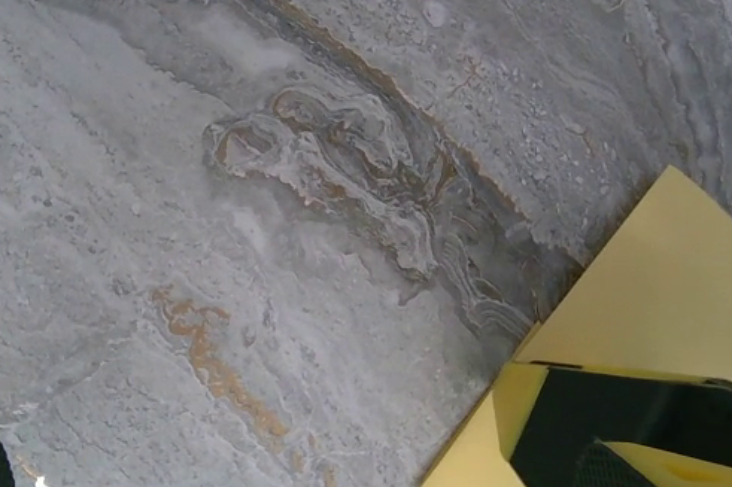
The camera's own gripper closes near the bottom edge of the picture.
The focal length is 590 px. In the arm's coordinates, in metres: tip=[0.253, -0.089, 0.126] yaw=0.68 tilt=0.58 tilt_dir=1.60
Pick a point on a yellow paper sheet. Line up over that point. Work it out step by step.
Yellow paper sheet: at (662, 303)
Spot straight below the gripper: (168, 360)
Error right in the image ≈ 0.230 m
Error up in the image ≈ 0.014 m
Image right, in the arm's axes = (cos(yaw), sin(yaw)) = (cos(0.68), sin(0.68)) = (0.778, 0.629)
Image up, in the arm's axes = (-sin(yaw), cos(yaw)) = (-0.629, 0.778)
Move = error right · image right + error up · image up = 0.230 · (0.778, 0.629) + 0.014 · (-0.629, 0.778) = (0.170, 0.156) m
New position = tip + move = (0.253, -0.089) + (0.170, 0.156) = (0.423, 0.067) m
Length of the move = √(0.170² + 0.156²) = 0.231 m
Lined up already (within 0.02 m)? 0.231 ≥ 0.02, so no
